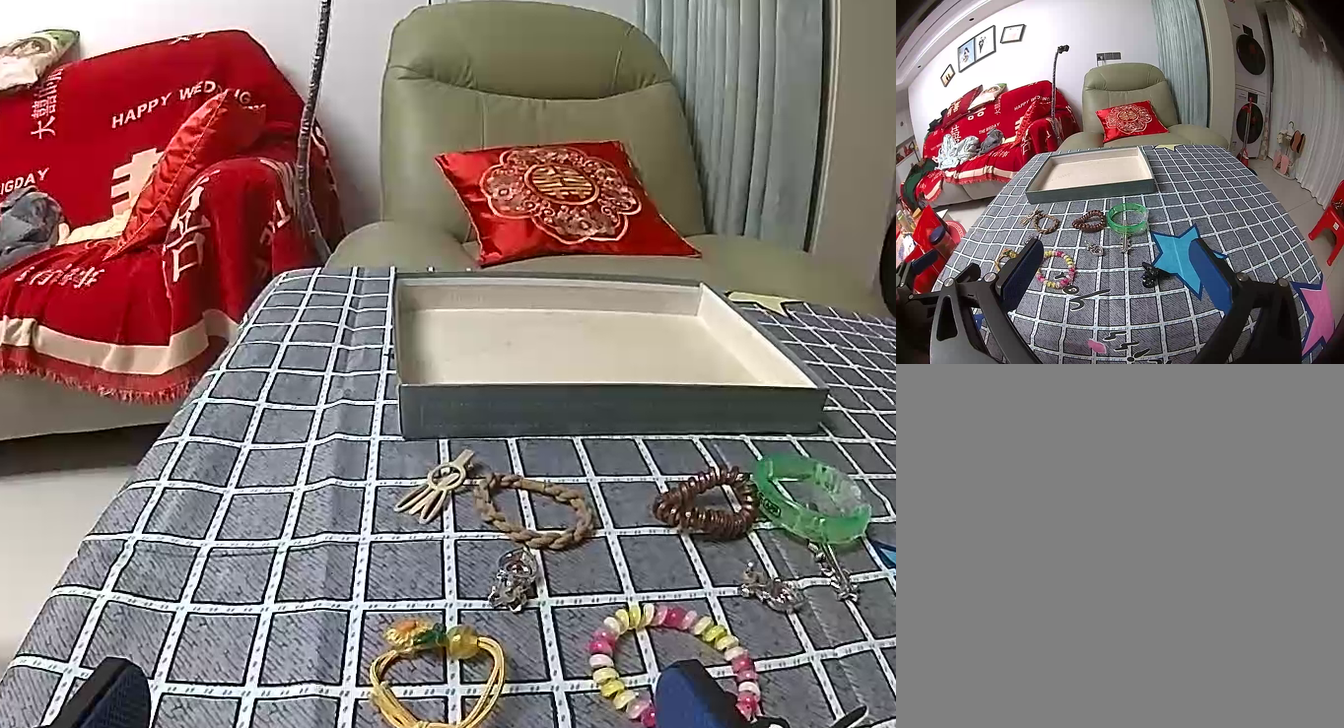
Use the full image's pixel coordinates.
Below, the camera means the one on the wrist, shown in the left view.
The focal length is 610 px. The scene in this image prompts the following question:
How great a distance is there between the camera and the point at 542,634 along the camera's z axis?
22.2cm

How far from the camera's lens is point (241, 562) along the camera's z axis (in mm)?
257

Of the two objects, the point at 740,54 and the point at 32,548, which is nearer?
the point at 32,548

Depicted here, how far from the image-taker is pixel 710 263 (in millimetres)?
1030

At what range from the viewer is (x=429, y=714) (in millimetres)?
187

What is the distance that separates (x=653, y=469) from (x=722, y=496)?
0.141ft

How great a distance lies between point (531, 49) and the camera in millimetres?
1338

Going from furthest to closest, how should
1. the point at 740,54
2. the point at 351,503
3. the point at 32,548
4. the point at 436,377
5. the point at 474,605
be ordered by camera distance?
the point at 740,54
the point at 32,548
the point at 436,377
the point at 351,503
the point at 474,605

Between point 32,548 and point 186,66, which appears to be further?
point 186,66

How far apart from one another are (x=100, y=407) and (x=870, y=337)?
1271 mm

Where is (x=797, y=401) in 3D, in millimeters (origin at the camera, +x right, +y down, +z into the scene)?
(231, 14, 357)

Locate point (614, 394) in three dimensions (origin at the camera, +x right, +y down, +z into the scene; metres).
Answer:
(0.096, 0.015, 0.343)

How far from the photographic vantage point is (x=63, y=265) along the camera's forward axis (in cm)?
106.8

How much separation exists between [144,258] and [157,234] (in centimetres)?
7.1

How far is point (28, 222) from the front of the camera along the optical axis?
1256 millimetres

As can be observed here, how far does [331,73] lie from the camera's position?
5.519 ft

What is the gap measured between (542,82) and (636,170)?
30.7 centimetres
